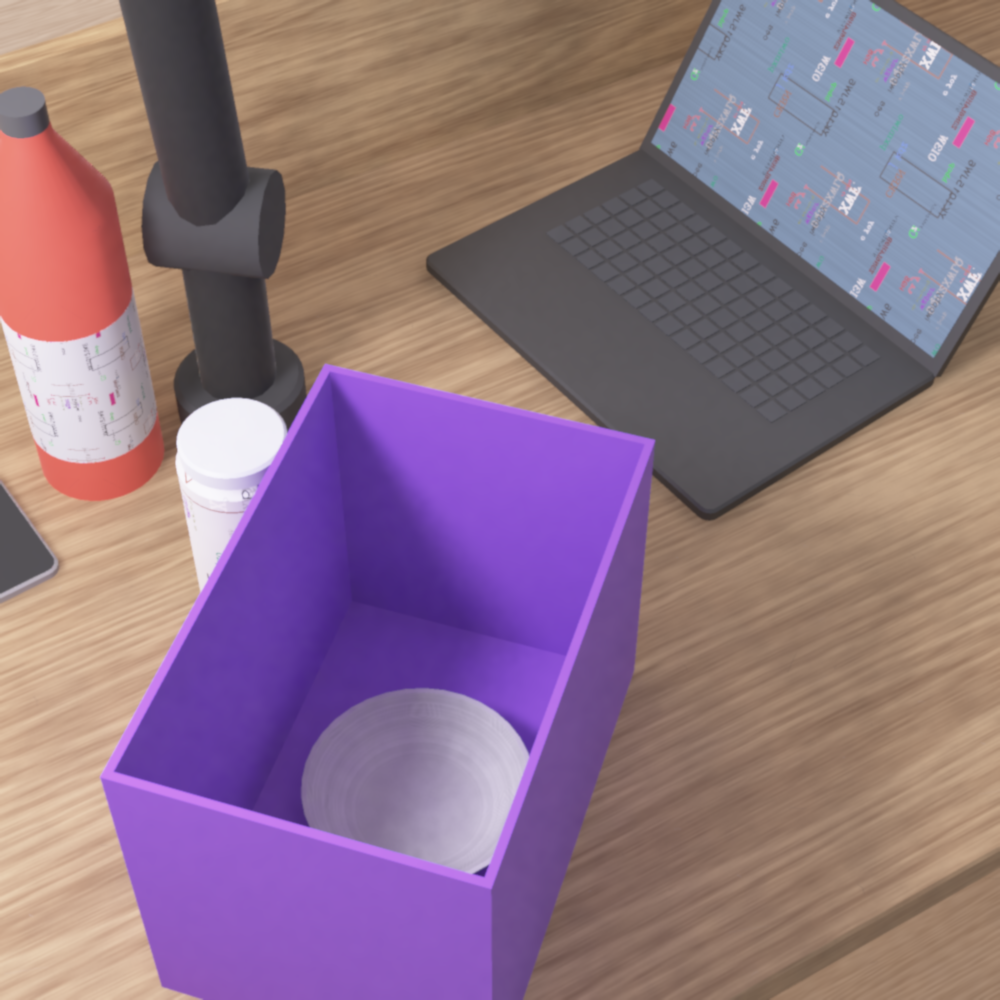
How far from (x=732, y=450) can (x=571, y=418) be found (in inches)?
4.81

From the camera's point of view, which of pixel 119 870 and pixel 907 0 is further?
pixel 907 0

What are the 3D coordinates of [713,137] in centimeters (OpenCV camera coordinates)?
(17.3, -29.3, 150.9)

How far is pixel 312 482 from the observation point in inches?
43.71

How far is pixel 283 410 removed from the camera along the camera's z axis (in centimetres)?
133.4

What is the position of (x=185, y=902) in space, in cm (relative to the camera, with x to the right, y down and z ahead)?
(-16.5, 21.2, 98.1)

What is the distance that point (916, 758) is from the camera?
1.18 m

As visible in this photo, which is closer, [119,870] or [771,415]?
[119,870]

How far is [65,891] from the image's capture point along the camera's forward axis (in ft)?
3.65

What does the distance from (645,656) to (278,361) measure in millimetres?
354

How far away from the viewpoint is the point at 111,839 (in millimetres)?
1138

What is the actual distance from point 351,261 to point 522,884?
66.5 centimetres

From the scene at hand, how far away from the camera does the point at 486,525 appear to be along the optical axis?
115.2 centimetres

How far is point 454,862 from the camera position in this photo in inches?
43.85

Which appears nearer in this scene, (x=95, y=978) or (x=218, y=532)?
(x=95, y=978)

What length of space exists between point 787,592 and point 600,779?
19.9 centimetres

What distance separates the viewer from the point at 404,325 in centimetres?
143.7
